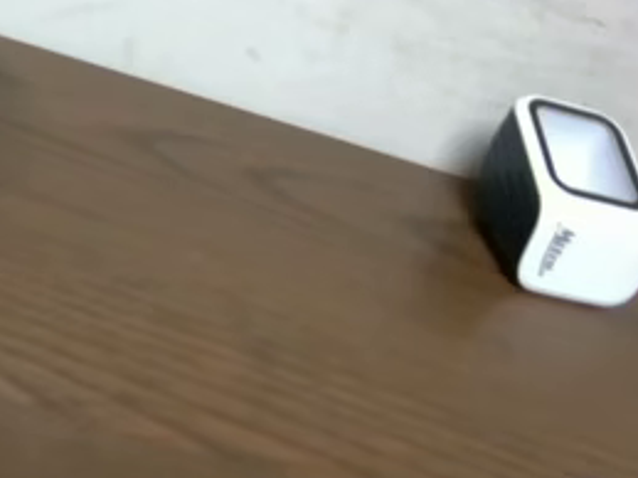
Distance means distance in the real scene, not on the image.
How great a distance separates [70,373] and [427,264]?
0.869ft

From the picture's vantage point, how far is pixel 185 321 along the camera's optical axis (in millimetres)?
389

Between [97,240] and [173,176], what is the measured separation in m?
0.099

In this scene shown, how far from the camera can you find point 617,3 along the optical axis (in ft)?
1.979

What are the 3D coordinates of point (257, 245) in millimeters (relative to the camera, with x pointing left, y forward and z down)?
(38, 472, 4)

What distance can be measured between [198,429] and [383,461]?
85 millimetres

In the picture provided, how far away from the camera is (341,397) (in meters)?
0.388

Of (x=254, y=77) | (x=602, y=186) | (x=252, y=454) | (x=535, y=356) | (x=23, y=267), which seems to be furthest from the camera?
(x=254, y=77)

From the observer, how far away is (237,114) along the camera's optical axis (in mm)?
612

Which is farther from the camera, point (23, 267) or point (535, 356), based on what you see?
point (535, 356)

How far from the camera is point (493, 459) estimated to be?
1.295 feet

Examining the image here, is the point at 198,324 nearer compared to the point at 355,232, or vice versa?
the point at 198,324

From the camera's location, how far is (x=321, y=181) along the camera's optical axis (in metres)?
0.570

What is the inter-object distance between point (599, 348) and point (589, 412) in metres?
0.070

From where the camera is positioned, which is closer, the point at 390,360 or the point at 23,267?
the point at 23,267

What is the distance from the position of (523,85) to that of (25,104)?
36.3 centimetres

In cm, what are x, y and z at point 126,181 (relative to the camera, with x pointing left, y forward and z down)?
(11.7, 47.4, -3.5)

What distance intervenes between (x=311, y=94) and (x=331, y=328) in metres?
0.252

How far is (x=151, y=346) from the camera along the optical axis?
36.4 cm

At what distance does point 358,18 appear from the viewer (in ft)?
1.958

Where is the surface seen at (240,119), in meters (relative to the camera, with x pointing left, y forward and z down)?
(0.062, 0.610, -0.091)

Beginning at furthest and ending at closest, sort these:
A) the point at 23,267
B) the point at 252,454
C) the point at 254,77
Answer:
1. the point at 254,77
2. the point at 23,267
3. the point at 252,454

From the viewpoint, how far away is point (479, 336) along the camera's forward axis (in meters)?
0.482
